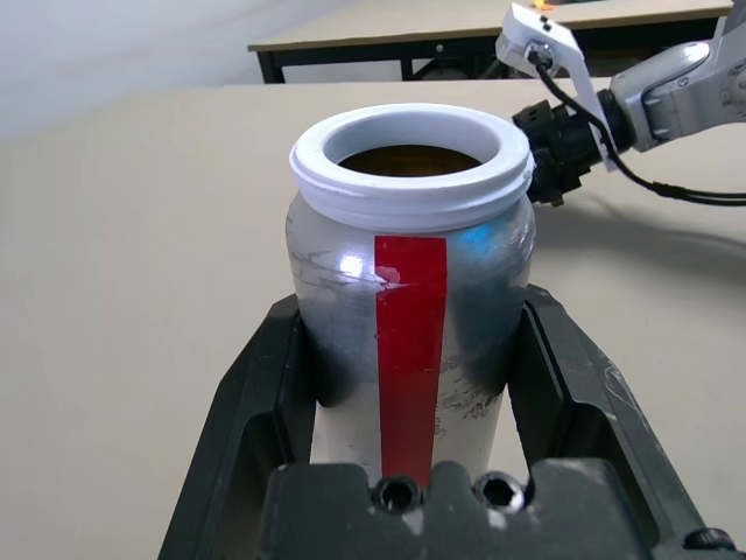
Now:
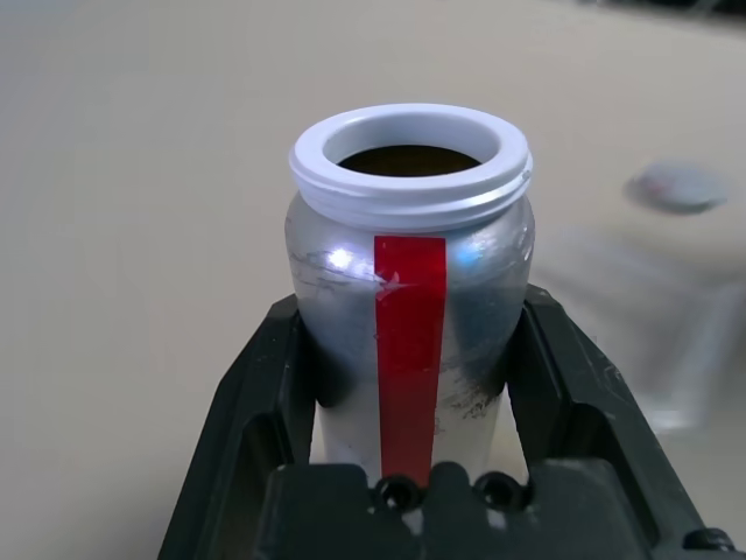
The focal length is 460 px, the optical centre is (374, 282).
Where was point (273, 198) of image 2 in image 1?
[150, 309]
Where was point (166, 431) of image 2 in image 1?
[93, 530]
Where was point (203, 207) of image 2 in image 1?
[87, 335]
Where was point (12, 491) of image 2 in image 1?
out of view
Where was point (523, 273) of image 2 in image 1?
on the gripper
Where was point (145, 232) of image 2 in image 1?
[35, 373]
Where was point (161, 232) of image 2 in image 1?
[51, 369]
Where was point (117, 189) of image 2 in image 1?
out of view
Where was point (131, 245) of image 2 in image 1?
[23, 389]
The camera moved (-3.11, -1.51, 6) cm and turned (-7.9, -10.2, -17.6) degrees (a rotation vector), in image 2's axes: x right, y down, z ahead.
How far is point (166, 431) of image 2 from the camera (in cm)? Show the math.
Same point in image 1: (93, 530)
Lens distortion: small
Corrected for the turn = (93, 530) rotated by (7.9, 10.2, 17.6) degrees = (162, 366)
Parallax in y = 366 - 431 = -65 px
Pixels from centre = 366 - 282 = 84 px
Depth = (focal length * move down - pixels from centre * move ahead) / parallax = (460 * (-1.51) - 84 * 6) / (-65) = (-694.6 - 504) / (-65) = -1198.6 / (-65) = 18.4 cm
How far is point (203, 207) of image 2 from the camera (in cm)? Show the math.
Same point in image 1: (87, 335)
Lens distortion: small
Corrected for the turn = (87, 335) rotated by (7.9, 10.2, 17.6) degrees = (195, 200)
Parallax in x = 195 - 203 = -8 px, too small to triangulate
Depth by eye ≈ 30.2 cm
